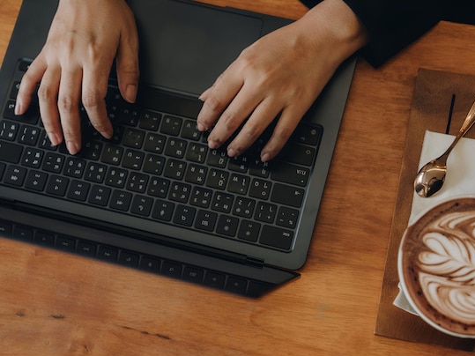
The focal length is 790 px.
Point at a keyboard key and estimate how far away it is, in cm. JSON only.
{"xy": [291, 174], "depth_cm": 69.5}
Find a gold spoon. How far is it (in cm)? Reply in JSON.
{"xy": [438, 164], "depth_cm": 68.4}
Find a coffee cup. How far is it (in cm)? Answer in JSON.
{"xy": [471, 266], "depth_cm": 61.1}
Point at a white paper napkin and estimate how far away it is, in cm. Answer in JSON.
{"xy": [469, 174], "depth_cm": 68.4}
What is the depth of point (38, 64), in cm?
72.0
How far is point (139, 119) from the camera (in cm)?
71.4
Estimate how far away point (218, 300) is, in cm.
69.1
